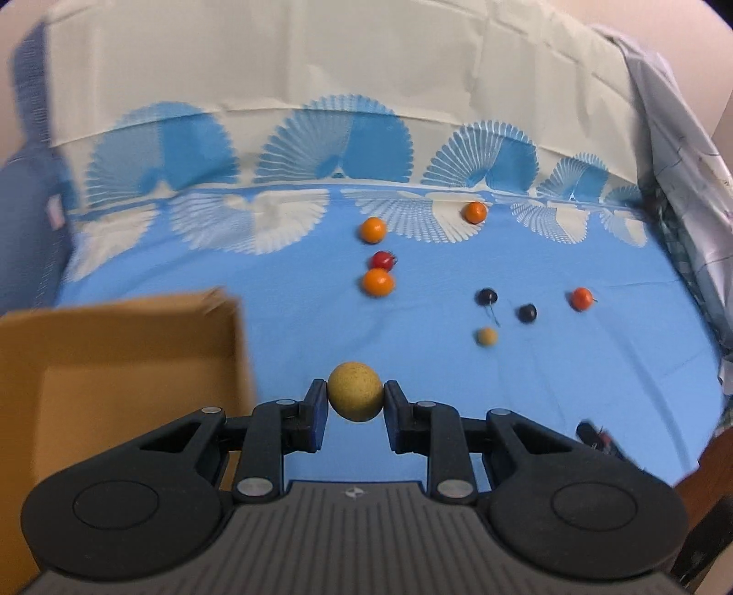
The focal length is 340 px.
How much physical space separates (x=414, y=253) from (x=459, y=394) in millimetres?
220

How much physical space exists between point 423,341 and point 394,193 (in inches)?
11.19

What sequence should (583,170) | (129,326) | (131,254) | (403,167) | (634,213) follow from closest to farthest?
(129,326), (131,254), (403,167), (583,170), (634,213)

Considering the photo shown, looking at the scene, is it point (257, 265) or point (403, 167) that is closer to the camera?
point (257, 265)

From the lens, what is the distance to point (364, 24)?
0.375 m

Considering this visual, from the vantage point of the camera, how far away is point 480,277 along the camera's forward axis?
0.493 m

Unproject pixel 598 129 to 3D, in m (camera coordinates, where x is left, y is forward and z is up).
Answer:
(-0.563, 0.565, 0.411)

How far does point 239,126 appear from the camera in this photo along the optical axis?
0.437 meters

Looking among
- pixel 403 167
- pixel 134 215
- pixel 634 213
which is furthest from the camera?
pixel 634 213

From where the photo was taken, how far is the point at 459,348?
0.417 metres

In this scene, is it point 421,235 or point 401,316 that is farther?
point 421,235

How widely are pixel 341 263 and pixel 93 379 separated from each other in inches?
13.87

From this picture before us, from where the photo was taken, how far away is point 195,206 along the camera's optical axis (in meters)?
0.488

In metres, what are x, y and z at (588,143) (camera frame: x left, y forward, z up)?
(-0.536, 0.588, 0.377)

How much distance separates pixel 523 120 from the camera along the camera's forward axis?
0.532 m

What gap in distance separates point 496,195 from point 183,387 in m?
0.635

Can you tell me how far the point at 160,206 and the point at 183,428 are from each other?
521 mm

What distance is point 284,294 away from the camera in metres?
0.427

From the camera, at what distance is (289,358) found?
0.379 m

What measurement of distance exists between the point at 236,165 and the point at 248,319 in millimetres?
253

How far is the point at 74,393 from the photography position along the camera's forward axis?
26.9 cm

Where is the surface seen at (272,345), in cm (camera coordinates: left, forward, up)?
(9.9, 38.5, -4.6)

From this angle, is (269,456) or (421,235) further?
(421,235)
